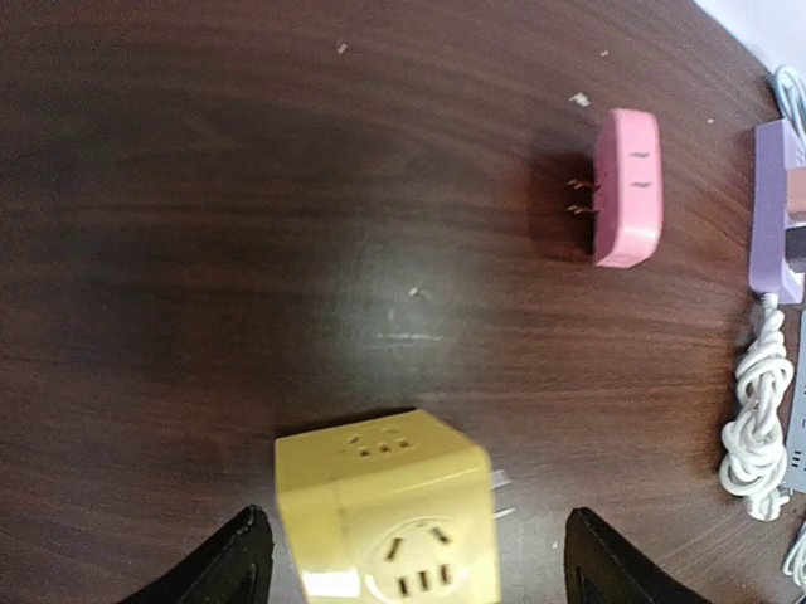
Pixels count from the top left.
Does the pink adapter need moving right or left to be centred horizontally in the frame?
left
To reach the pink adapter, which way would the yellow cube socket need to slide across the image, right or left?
right
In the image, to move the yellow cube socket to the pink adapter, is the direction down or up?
up
